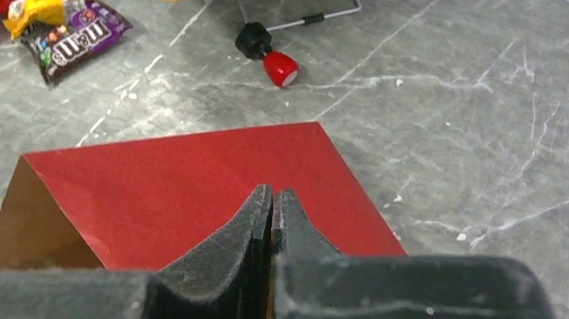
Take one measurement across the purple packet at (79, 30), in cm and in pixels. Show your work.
Physical span: about 10.0 cm
Edge pixels: (36, 59), (111, 9)
Span in pixels = sqrt((111 - 36)^2 + (59 - 9)^2) = 90 px
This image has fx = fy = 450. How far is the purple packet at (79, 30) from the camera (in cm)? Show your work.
Depth = focal length * physical span / span in pixels = 450 * 10.0 / 90 = 50.0 cm
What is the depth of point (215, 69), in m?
0.529
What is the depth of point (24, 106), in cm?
49.4
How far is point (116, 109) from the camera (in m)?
0.500
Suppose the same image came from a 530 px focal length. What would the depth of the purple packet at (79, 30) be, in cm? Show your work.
Depth = focal length * physical span / span in pixels = 530 * 10.0 / 90 = 58.9 cm
